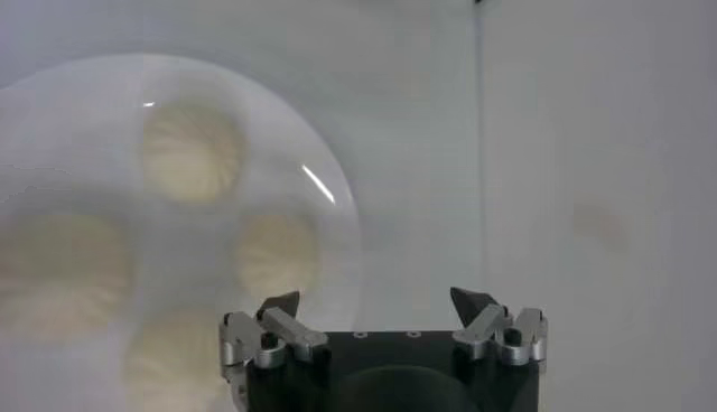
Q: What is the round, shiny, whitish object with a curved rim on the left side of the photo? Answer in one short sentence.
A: It is a plate.
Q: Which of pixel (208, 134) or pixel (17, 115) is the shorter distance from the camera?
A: Pixel (17, 115).
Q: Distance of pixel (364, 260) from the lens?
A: 42.1 centimeters.
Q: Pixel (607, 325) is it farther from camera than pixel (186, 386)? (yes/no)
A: Yes.
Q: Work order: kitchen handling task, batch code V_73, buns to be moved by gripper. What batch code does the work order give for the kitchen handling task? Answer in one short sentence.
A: The batch code is V_73.
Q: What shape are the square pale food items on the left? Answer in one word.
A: Round
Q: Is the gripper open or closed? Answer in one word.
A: Open
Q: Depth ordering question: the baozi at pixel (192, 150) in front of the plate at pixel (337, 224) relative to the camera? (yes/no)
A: Yes.
